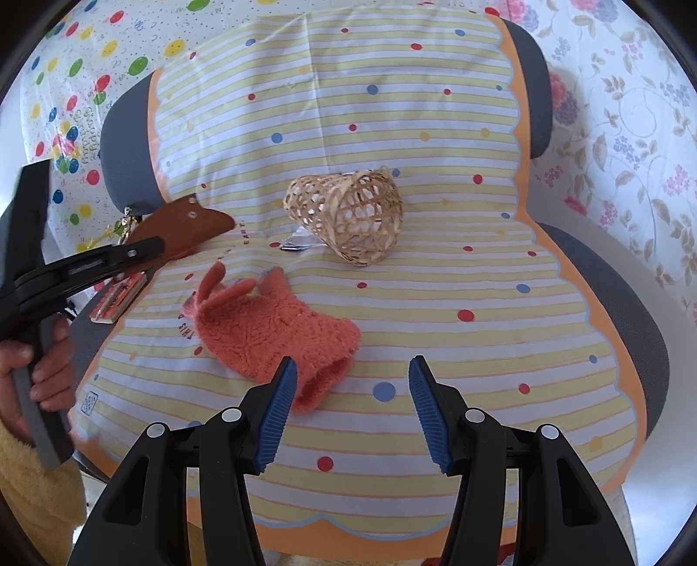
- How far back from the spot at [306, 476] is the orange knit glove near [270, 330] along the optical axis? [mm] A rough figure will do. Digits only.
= 65
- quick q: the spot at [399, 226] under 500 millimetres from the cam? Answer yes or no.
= yes
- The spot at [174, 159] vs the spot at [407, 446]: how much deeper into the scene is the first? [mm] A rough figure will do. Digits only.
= 170
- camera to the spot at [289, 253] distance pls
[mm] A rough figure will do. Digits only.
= 322
